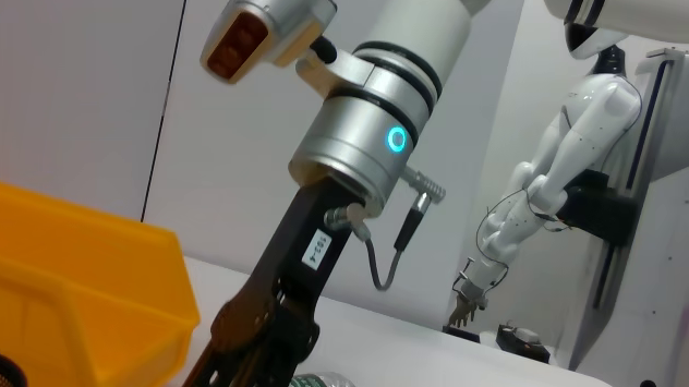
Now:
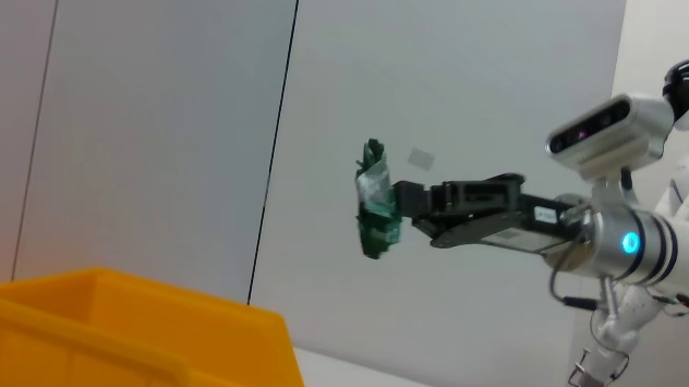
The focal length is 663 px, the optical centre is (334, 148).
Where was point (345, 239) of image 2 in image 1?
[246, 153]
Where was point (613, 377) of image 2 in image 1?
[492, 284]
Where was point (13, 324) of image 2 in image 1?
out of view
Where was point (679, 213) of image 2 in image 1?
[567, 137]
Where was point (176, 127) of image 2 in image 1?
[62, 26]
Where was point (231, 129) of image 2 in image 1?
[127, 32]
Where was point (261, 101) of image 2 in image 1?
[161, 4]
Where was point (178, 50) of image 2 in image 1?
out of view
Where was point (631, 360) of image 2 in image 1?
[510, 270]
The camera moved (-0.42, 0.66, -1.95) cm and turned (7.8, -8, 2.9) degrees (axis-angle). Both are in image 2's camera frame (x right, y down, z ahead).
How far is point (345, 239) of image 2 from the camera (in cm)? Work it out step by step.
Same point in image 1: (246, 153)
Lens distortion: small
With the camera's turn undone = (246, 153) rotated by (-7.8, 8, -2.9) degrees = (341, 246)
Shift in y = 246 - 239 = 7 px, too small to triangulate
Depth by eye: about 85.2 cm
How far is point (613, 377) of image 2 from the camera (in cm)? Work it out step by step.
Same point in image 1: (492, 284)
Lens distortion: small
With the camera's turn undone = (492, 284) rotated by (-7.8, 8, -2.9) degrees = (612, 379)
Shift in y = 379 - 377 = 2 px, too small to triangulate
Depth by eye: about 190.4 cm
